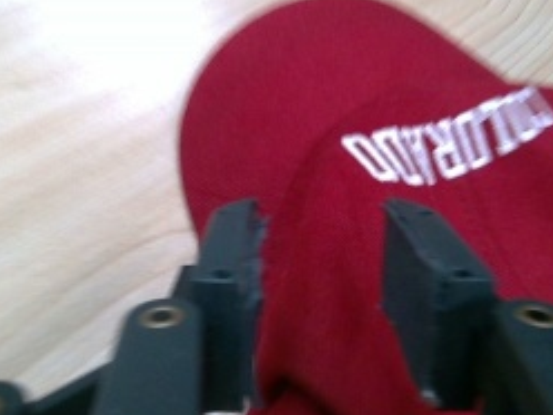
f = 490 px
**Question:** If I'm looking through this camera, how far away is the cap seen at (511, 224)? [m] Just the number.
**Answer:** 0.186

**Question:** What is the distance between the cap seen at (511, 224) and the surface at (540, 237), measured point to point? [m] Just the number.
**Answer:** 0.011

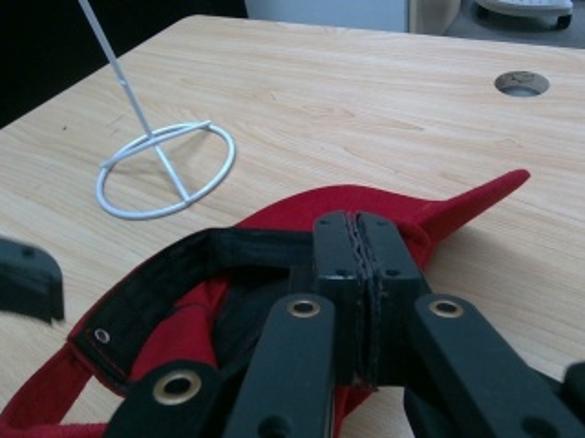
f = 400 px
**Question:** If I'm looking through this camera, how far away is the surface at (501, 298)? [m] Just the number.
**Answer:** 0.236

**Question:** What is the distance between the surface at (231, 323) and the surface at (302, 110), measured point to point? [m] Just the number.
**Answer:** 0.257

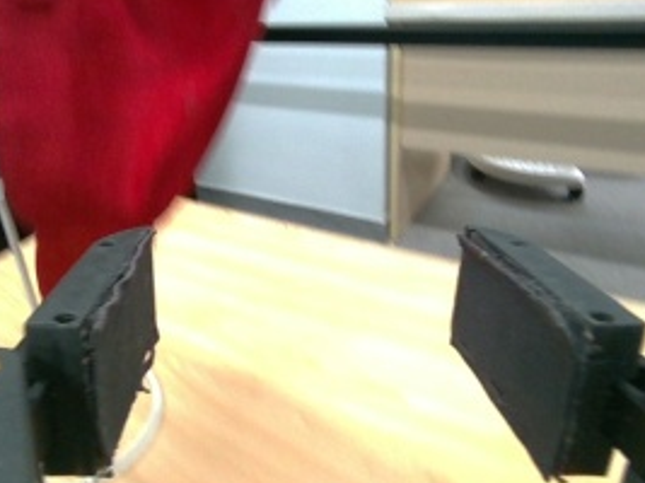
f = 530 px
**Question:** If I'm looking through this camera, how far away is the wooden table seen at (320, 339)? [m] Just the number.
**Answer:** 0.448

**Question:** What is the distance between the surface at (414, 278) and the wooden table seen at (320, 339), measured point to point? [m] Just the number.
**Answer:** 0.124

